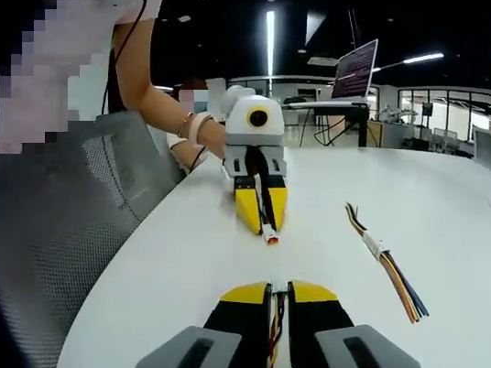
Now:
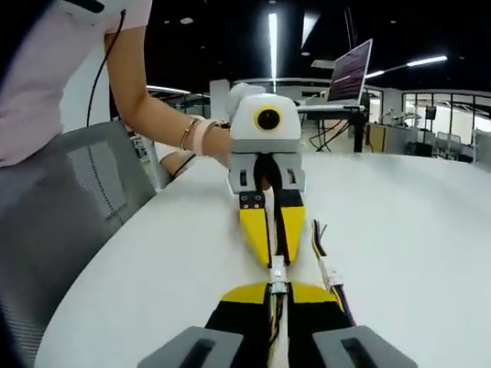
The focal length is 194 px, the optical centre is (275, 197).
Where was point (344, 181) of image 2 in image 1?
[360, 172]
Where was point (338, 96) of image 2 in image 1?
[343, 93]
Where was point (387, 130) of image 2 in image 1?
[384, 126]
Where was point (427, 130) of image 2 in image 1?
[423, 126]
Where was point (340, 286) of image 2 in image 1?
[387, 253]
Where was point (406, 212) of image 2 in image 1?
[420, 198]
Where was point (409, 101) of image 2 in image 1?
[406, 97]
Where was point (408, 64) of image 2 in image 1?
[404, 61]
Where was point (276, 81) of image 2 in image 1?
[272, 78]
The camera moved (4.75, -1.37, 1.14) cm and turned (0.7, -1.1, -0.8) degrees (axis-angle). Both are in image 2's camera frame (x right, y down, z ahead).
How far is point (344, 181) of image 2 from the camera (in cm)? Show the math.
Match in image 1: (360, 172)
Lens distortion: too large to triangulate
Depth ≈ 33.6 cm
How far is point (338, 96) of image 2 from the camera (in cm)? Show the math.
Match in image 1: (343, 93)
Lens distortion: too large to triangulate
Depth ≈ 63.6 cm
